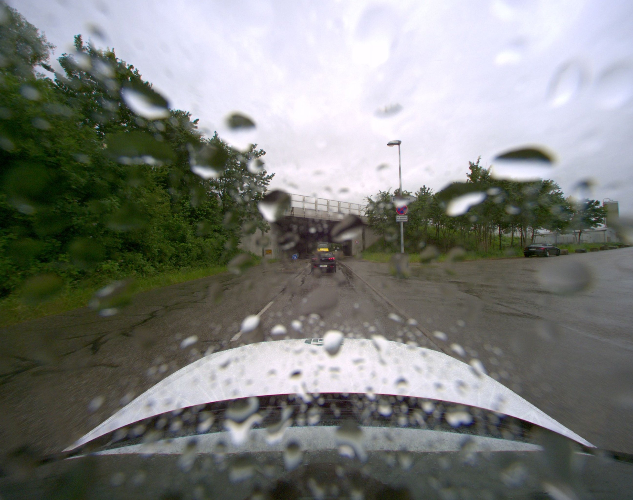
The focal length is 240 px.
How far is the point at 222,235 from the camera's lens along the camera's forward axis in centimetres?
2097

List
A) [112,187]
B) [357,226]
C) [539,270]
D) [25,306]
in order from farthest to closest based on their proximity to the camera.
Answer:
[357,226], [539,270], [112,187], [25,306]

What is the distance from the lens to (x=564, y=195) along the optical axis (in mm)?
43214

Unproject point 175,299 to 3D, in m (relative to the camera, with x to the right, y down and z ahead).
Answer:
(-4.73, 1.64, 7.70)

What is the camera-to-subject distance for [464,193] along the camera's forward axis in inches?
954

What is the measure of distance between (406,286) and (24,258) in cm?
1234

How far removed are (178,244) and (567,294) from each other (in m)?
18.1

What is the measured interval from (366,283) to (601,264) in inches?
576

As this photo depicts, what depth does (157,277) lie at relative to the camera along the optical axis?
1107cm

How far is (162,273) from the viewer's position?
11332 millimetres

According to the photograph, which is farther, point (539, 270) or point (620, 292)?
point (539, 270)

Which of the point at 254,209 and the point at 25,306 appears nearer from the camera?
the point at 25,306

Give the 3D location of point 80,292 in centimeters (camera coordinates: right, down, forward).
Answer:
(-710, 127, 699)

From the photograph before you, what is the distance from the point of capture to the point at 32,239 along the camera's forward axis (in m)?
7.62

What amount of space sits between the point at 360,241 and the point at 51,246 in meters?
44.2

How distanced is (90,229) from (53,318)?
366cm

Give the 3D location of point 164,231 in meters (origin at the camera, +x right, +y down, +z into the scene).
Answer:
(-10.00, -1.10, 15.14)

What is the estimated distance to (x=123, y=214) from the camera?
29.2ft

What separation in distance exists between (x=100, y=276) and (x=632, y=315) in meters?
14.9

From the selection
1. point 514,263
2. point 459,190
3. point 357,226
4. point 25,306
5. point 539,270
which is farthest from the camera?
point 357,226

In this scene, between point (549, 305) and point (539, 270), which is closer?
point (549, 305)

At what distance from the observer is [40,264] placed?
7.34 metres

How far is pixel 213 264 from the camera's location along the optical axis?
17422 millimetres
